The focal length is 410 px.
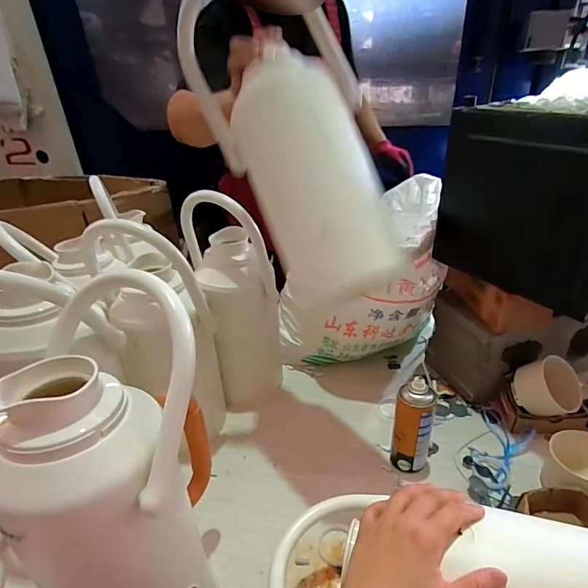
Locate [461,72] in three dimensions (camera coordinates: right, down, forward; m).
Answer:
(0.665, -0.858, 1.675)

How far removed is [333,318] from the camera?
0.867m

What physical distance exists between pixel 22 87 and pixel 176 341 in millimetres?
1992

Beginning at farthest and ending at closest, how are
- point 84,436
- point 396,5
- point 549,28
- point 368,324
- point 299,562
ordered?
point 396,5 → point 549,28 → point 368,324 → point 299,562 → point 84,436

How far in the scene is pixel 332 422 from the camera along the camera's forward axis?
0.829 m

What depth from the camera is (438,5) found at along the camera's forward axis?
1.631 metres

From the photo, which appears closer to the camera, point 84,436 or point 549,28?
point 84,436

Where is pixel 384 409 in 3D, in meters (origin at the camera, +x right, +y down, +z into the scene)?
(0.193, 0.251, 0.834)

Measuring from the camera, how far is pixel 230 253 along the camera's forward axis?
0.774m

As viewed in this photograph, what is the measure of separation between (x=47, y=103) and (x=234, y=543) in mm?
2000

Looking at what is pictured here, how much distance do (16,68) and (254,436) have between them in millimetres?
1932

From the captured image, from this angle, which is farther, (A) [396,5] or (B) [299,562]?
(A) [396,5]

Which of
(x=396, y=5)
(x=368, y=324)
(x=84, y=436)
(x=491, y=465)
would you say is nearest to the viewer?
(x=84, y=436)

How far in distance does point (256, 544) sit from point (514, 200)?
2.322ft

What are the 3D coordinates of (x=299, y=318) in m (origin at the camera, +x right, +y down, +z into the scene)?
(0.013, 0.063, 0.932)

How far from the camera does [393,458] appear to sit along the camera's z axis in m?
0.705

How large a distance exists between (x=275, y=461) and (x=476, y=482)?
1.179 ft

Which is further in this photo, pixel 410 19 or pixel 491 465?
pixel 410 19

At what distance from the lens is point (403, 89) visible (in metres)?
1.734

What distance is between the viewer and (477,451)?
0.723 meters

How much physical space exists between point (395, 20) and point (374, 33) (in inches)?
3.33

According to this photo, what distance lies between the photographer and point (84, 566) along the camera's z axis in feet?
1.282

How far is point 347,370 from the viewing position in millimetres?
1019
